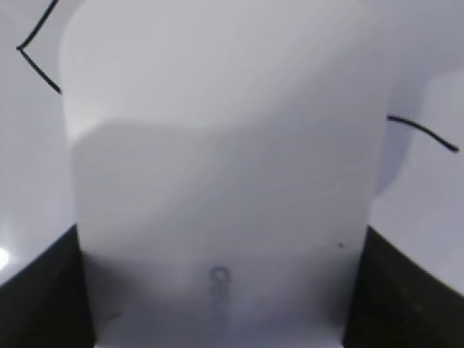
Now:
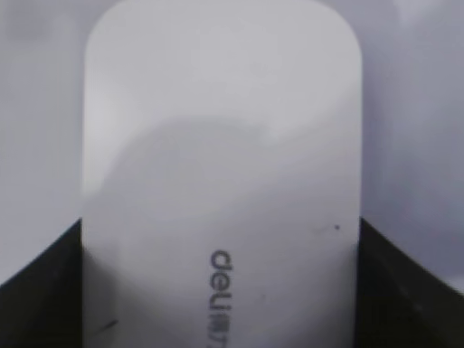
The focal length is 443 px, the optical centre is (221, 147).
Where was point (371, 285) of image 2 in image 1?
on the gripper
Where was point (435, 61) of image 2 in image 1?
out of view
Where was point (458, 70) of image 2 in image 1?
out of view
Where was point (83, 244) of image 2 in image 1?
on the gripper
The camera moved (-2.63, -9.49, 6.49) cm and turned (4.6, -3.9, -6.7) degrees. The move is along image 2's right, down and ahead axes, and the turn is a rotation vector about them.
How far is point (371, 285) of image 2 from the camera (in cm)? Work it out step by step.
Same point in image 1: it moves with the camera, so can't triangulate
Depth by eye: about 9.1 cm
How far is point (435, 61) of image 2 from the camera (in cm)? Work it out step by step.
Same point in image 1: out of view, so can't triangulate
Depth by eye: about 12.2 cm
